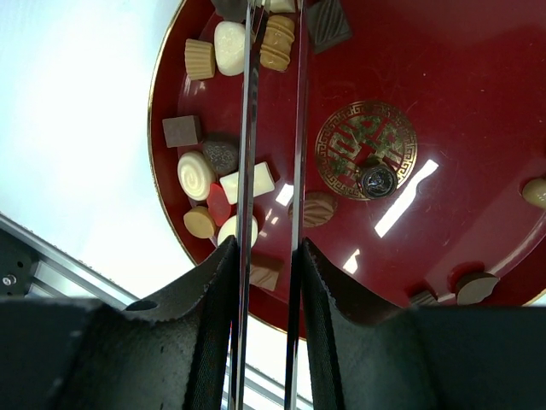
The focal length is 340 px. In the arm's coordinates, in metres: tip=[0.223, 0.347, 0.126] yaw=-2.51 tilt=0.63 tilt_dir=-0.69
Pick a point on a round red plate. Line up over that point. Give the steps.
Round red plate: pixel (461, 77)
Where the gripper would land: (295, 192)
Error right in the image ≈ 0.104 m
Error up in the image ≈ 0.081 m
Image right, in the arm's axes = (cos(yaw), sin(yaw)) = (cos(-2.51), sin(-2.51)) = (-0.807, -0.590)
Image up, in the arm's axes = (-sin(yaw), cos(yaw)) = (0.590, -0.807)
Move = error right × image right + error up × image up = 0.104 × (-0.807, -0.590) + 0.081 × (0.590, -0.807) = (-0.036, -0.127) m
Target = tip + move = (0.223, 0.347) + (-0.036, -0.127) = (0.187, 0.220) m
Length of the move = √((-0.036)² + (-0.127)²) = 0.132 m
Lined up to begin with (within 0.02 m)? 0.132 ≥ 0.02, so no
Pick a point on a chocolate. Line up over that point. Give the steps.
Chocolate: pixel (198, 175)
Where the gripper would land: (295, 192)
Error right in the image ≈ -0.070 m
Error up in the image ≈ 0.013 m
Image right, in the arm's axes = (cos(yaw), sin(yaw)) = (cos(-2.51), sin(-2.51)) = (-0.807, -0.590)
Image up, in the arm's axes = (-sin(yaw), cos(yaw)) = (0.590, -0.807)
Move = error right × image right + error up × image up = -0.070 × (-0.807, -0.590) + 0.013 × (0.590, -0.807) = (0.064, 0.031) m
Target = tip + move = (0.223, 0.347) + (0.064, 0.031) = (0.287, 0.378) m
Length of the move = √(0.064² + 0.031²) = 0.071 m
Lined up to begin with (within 0.02 m)? 0.071 ≥ 0.02, so no
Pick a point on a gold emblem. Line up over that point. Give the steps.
Gold emblem: pixel (341, 141)
Where the gripper would land: (295, 192)
Error right in the image ≈ 0.032 m
Error up in the image ≈ 0.039 m
Image right, in the arm's axes = (cos(yaw), sin(yaw)) = (cos(-2.51), sin(-2.51)) = (-0.807, -0.590)
Image up, in the arm's axes = (-sin(yaw), cos(yaw)) = (0.590, -0.807)
Move = error right × image right + error up × image up = 0.032 × (-0.807, -0.590) + 0.039 × (0.590, -0.807) = (-0.003, -0.050) m
Target = tip + move = (0.223, 0.347) + (-0.003, -0.050) = (0.220, 0.297) m
Length of the move = √((-0.003)² + (-0.050)²) = 0.050 m
Lined up to begin with (within 0.02 m)? 0.050 ≥ 0.02, so no
